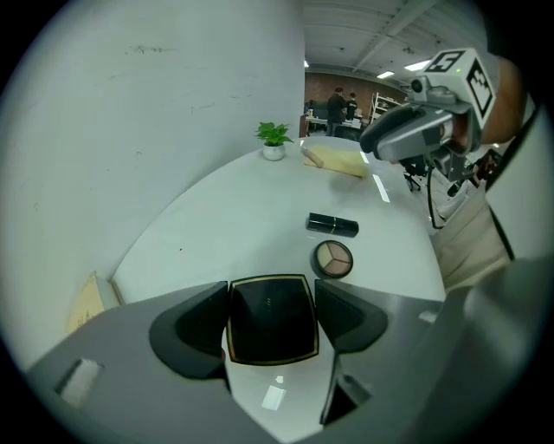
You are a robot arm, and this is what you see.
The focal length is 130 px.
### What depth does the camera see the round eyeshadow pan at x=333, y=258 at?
14.4cm

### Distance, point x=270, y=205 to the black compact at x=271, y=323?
17.7cm

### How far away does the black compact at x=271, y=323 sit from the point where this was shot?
8.6cm

